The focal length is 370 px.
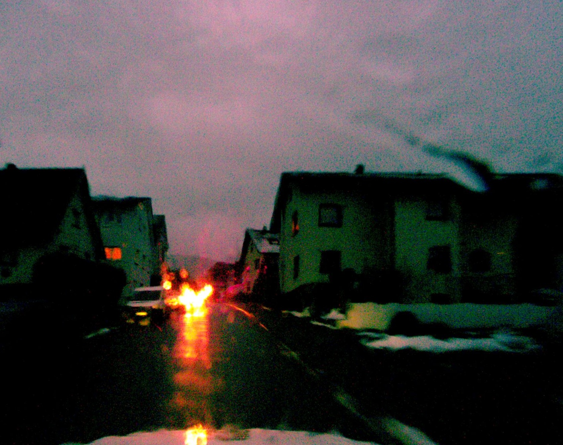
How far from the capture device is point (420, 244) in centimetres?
2198

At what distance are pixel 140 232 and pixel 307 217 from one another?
17.3 m

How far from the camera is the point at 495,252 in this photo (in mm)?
24259

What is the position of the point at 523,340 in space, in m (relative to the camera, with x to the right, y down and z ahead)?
(5.73, 2.84, 9.83)

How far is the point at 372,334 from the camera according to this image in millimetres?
11470

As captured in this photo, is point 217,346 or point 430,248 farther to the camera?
point 430,248

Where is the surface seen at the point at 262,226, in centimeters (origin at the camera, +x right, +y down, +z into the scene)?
(-313, 66, 5837)

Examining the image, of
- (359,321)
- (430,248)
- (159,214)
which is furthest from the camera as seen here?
(159,214)

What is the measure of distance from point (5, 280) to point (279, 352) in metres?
15.3

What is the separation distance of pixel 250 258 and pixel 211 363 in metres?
49.8

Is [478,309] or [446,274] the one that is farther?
[446,274]

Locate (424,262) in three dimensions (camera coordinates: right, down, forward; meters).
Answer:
(7.53, 2.23, 21.76)

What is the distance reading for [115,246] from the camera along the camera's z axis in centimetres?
2952

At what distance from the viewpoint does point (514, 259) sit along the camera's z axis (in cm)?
2427

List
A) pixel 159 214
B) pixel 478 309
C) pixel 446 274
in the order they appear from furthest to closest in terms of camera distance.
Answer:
1. pixel 159 214
2. pixel 446 274
3. pixel 478 309

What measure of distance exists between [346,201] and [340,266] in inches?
150

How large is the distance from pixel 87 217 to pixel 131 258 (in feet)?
26.5

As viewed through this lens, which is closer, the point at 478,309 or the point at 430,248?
the point at 478,309

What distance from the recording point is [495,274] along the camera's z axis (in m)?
23.9

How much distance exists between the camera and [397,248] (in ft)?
71.3

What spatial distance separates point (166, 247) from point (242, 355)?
60484mm

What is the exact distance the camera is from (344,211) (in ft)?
77.1

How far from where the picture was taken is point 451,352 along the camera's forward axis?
8.43 m
